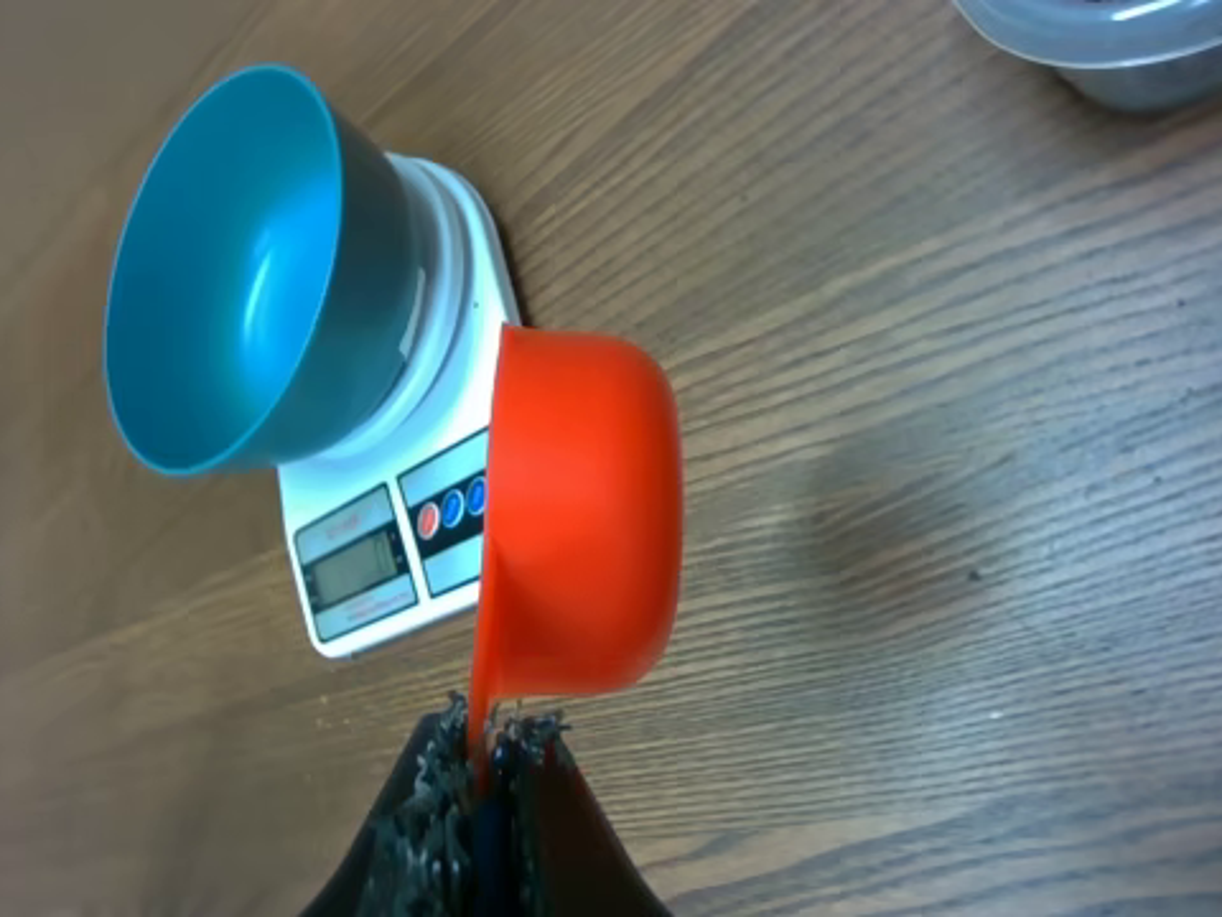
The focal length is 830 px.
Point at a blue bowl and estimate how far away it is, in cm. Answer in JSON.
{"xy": [268, 278], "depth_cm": 40.5}
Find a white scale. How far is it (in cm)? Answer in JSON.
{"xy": [388, 492], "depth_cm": 36.2}
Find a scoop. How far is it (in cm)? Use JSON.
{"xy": [584, 469], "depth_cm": 9.8}
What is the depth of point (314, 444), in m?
0.327
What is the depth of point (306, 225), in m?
0.392
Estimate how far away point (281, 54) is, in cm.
51.8
